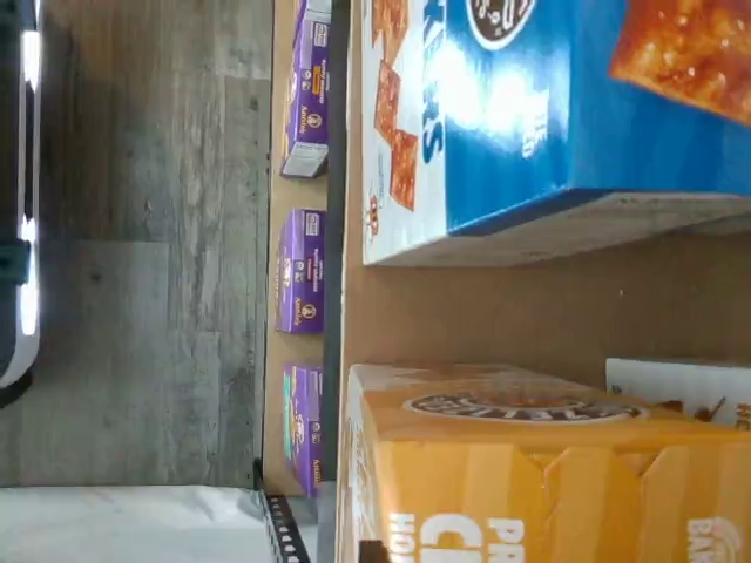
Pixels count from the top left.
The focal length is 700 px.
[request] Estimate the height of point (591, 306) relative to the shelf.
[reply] ~0 mm
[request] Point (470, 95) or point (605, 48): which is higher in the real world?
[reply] Point (605, 48)
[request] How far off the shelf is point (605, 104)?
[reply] ~214 mm
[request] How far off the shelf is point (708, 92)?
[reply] ~218 mm
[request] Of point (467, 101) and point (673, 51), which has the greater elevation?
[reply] Point (673, 51)
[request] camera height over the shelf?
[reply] ~335 mm
